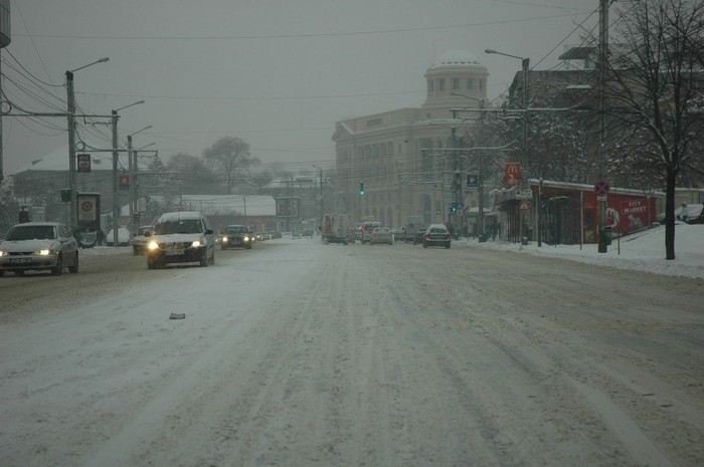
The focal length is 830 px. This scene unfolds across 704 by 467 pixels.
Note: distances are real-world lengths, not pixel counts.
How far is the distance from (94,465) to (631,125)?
27.3 metres

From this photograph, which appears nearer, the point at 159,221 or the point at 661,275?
the point at 661,275

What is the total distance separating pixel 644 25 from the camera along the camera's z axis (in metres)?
28.3

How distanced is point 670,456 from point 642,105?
2836 centimetres

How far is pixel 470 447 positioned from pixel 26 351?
584 cm

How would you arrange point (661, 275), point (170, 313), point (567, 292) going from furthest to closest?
point (661, 275), point (567, 292), point (170, 313)

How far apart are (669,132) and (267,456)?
94.1 ft

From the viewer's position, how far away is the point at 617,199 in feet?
156

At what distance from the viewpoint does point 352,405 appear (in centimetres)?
639

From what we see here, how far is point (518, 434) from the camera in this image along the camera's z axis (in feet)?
18.1

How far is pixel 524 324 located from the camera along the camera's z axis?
11.4 metres

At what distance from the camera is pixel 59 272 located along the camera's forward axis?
26.5m

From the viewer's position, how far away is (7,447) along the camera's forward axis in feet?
17.3

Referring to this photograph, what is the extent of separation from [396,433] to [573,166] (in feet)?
179

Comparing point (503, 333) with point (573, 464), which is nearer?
point (573, 464)

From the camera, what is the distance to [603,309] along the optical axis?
13.6m

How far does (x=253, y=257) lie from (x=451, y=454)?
103 ft

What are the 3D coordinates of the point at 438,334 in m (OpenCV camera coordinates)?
(1.09, 1.27, 10.34)

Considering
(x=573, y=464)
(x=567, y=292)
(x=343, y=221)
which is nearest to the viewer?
(x=573, y=464)

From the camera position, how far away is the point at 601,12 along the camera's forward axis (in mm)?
30844

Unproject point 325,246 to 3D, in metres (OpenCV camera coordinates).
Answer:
(-1.91, 0.94, 59.31)

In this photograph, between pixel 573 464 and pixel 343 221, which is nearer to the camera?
pixel 573 464

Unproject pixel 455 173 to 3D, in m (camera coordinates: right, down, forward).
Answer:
(8.27, -4.84, 66.31)
